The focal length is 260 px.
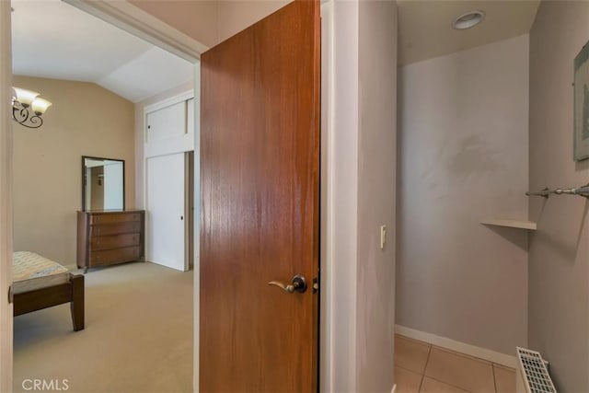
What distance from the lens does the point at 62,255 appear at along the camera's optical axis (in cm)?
433

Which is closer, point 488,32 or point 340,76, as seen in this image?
point 340,76

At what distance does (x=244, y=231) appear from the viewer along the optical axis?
4.04 feet

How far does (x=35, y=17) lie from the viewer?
2463 mm

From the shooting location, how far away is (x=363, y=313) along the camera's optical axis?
114 cm

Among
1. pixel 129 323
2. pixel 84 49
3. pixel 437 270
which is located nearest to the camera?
pixel 437 270

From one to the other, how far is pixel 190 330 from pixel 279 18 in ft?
8.55

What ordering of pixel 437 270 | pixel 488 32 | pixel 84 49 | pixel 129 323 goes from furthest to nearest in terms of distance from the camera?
pixel 84 49 → pixel 129 323 → pixel 437 270 → pixel 488 32

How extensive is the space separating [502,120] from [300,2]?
5.79ft

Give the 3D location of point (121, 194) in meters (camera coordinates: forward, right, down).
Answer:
(4.95, -3.25, -0.03)

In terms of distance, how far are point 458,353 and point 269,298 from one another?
6.12 feet

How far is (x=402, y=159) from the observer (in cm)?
231

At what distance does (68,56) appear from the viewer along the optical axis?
3.39 metres

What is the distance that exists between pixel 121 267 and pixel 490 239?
5.20 m

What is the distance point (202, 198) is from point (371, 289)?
3.30 ft

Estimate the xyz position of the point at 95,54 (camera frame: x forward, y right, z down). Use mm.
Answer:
(3447, -2614, -1860)

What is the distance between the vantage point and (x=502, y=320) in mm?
1951

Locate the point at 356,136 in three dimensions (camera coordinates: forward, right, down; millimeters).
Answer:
(1053, 249, -240)

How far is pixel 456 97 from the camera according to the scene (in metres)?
2.08

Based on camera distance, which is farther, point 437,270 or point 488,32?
point 437,270

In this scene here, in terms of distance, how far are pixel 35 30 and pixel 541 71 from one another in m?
4.38

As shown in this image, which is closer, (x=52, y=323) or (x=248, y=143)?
(x=248, y=143)

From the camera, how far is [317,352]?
1090mm
